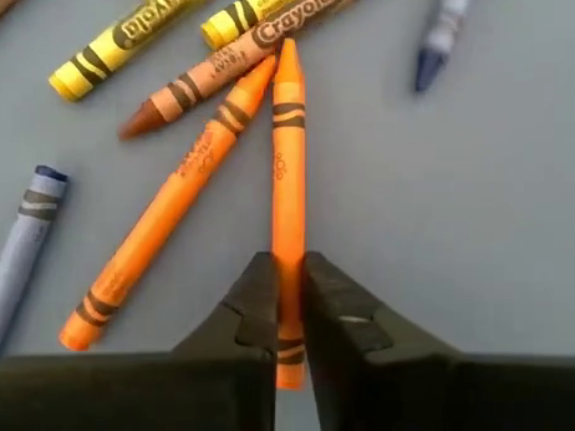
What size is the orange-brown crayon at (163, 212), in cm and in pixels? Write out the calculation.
True span ≈ 9.3 cm
Endpoints: (69, 347), (273, 57)
Span in the image = sqrt((273 - 69)^2 + (347 - 57)^2) = 355 px
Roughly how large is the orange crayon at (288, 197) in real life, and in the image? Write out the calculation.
True span ≈ 9.2 cm
Endpoints: (288, 39), (288, 388)
Span in the image = 388 - 39 = 349 px
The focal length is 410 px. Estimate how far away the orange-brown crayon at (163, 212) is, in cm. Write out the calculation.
Depth = focal length * true span / span in the image = 410 * 9.3 / 355 = 10.7 cm
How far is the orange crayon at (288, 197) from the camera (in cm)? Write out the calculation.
Depth = focal length * true span / span in the image = 410 * 9.2 / 349 = 10.8 cm
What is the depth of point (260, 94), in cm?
11.0
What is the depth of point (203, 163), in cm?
10.5
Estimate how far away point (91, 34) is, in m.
0.112
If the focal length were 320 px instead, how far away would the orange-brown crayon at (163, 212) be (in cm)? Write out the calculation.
Depth = focal length * true span / span in the image = 320 * 9.3 / 355 = 8.4 cm
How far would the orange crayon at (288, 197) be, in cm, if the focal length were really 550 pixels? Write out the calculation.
Depth = focal length * true span / span in the image = 550 * 9.2 / 349 = 14.5 cm
